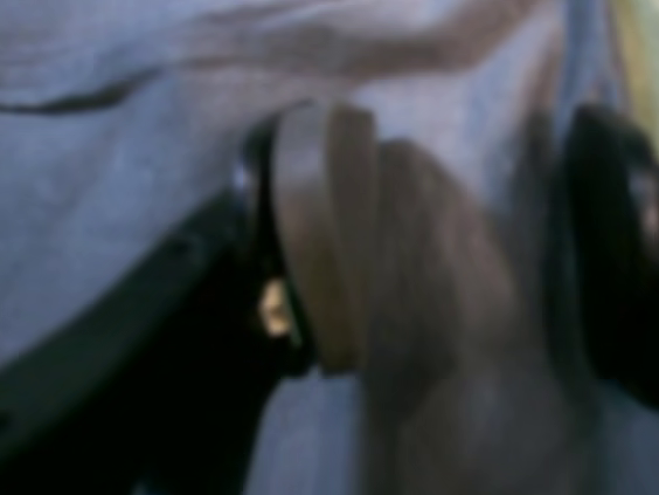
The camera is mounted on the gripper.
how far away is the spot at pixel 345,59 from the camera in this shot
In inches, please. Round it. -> ~5 inches
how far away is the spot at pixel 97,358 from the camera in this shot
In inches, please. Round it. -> ~3 inches
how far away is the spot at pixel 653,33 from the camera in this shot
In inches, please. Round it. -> ~4 inches
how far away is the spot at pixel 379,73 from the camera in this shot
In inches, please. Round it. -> ~5 inches
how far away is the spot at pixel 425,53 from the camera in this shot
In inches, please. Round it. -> ~5 inches
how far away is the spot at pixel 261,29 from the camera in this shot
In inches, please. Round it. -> ~5 inches
